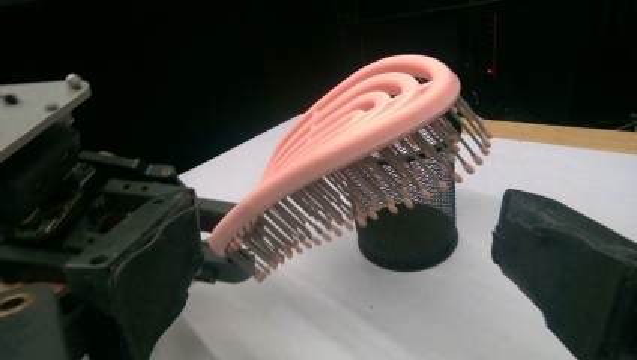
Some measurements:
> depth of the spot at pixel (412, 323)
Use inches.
~8.2 in
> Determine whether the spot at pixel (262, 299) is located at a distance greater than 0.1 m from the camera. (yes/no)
yes
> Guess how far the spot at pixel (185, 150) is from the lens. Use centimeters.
~116.3 cm
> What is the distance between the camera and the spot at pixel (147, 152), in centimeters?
~108.4 cm
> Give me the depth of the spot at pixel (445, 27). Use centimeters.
~142.5 cm
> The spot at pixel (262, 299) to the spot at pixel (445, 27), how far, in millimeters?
~1522 mm
